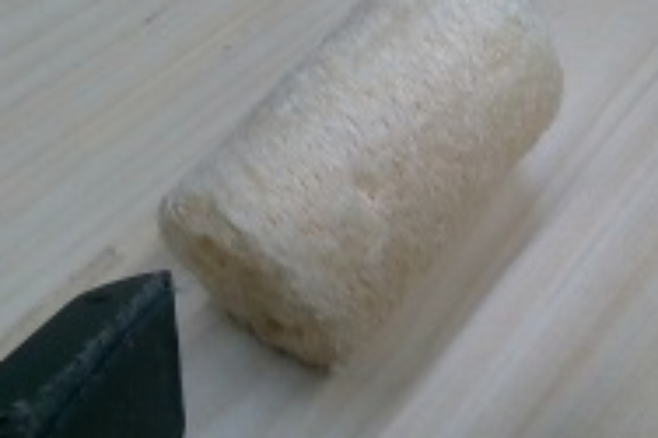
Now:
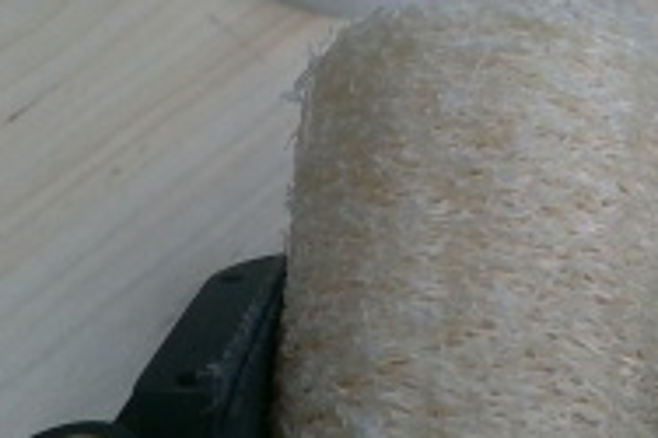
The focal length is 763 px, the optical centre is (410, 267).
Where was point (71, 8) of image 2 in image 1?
out of view
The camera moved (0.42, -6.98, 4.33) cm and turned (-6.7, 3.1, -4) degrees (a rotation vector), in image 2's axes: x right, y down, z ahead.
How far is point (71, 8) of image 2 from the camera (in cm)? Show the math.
Same point in image 1: out of view, so can't triangulate
Depth by eye ≈ 17.5 cm
